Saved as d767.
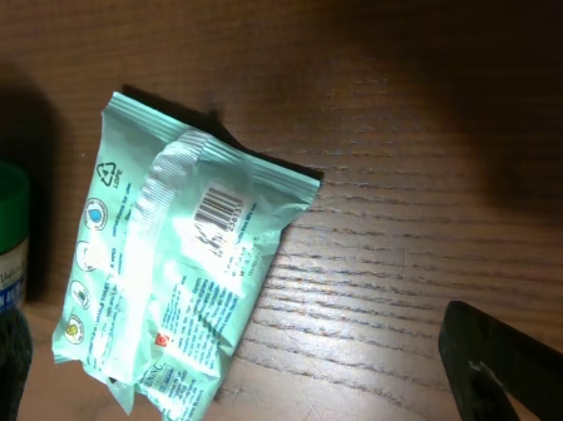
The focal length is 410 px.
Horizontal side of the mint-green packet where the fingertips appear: right
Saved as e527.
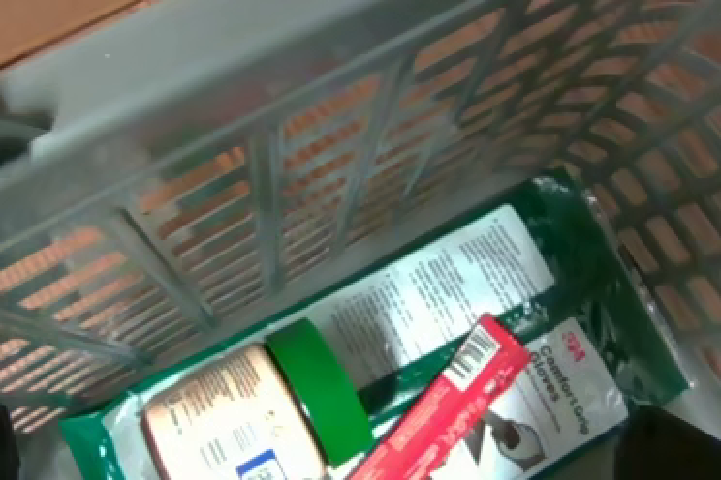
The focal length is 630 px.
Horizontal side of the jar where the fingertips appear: right
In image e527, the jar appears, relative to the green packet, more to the left.
